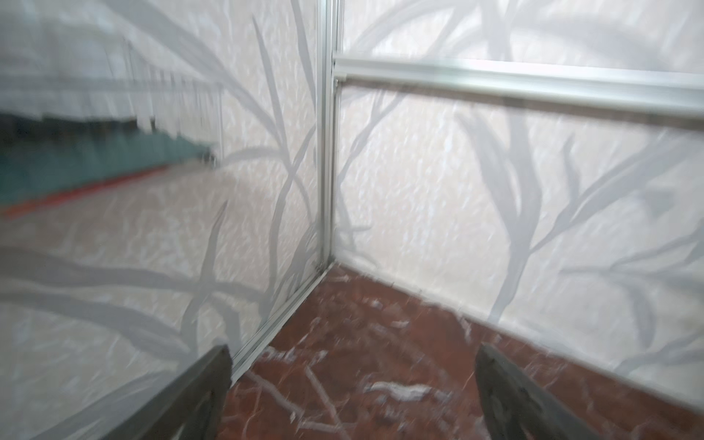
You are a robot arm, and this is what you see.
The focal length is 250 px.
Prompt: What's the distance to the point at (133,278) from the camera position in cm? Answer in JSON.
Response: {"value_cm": 26.6}

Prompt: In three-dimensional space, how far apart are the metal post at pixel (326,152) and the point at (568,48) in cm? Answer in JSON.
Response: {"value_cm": 38.4}

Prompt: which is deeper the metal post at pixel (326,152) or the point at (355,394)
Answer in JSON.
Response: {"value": "metal post at pixel (326,152)"}

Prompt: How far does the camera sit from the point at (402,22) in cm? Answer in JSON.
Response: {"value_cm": 37.9}

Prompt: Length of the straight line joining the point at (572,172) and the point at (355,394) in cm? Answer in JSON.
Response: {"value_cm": 43.8}

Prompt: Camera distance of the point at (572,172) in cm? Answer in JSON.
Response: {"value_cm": 36.1}

